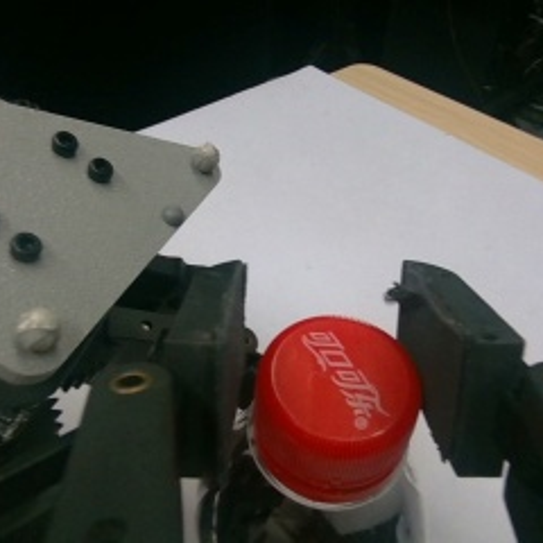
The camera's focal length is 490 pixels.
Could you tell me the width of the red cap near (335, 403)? Around 27 mm, I'd say.
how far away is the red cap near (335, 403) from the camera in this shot I'd say 80 mm.
